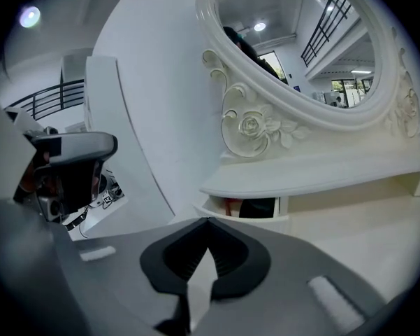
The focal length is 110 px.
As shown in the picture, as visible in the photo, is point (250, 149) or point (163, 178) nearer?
point (250, 149)

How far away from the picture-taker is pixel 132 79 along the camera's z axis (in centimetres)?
43.3

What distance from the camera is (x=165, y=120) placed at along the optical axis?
17.36 inches

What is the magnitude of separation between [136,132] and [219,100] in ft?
2.122

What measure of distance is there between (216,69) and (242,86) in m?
0.078

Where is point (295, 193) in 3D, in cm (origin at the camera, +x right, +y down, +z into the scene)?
(12.8, 3.9, 13.2)

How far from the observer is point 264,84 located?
0.169 meters

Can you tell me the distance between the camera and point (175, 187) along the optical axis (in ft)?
2.085

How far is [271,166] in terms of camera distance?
22.2 cm

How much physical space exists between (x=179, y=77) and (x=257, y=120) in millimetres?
337

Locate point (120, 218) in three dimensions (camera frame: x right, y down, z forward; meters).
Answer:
(-0.571, 0.329, 0.516)

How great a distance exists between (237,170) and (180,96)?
342 millimetres

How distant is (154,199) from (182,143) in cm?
54.2

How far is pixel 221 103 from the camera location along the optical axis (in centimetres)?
29.1

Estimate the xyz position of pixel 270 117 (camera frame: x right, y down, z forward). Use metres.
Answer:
(0.135, -0.113, 0.204)

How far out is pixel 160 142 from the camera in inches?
20.66

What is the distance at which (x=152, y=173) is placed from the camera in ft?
2.406

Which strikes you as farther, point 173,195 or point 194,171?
point 173,195

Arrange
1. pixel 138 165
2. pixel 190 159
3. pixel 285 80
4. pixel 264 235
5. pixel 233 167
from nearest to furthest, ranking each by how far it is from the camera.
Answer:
pixel 264 235 → pixel 285 80 → pixel 233 167 → pixel 190 159 → pixel 138 165

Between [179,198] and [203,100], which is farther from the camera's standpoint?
[179,198]

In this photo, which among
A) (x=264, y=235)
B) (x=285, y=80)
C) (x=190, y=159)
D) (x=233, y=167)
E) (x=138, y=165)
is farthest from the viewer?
(x=138, y=165)

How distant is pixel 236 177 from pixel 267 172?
0.227 feet

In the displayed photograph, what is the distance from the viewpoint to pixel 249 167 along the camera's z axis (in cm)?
25.8
